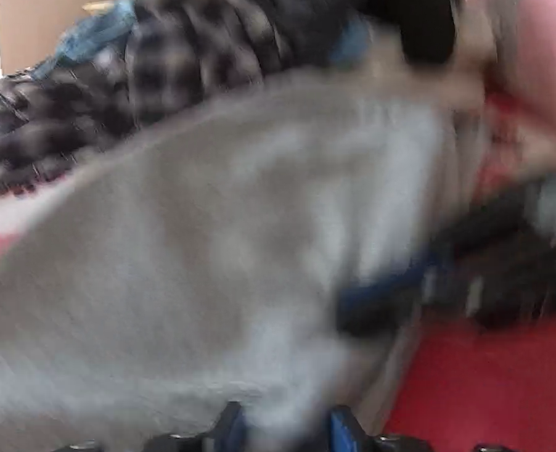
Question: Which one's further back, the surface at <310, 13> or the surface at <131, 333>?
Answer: The surface at <310, 13>

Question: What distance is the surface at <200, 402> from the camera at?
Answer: About 0.16 m

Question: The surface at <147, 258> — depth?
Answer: About 0.23 m

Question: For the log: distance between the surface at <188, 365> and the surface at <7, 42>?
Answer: About 1.86 m

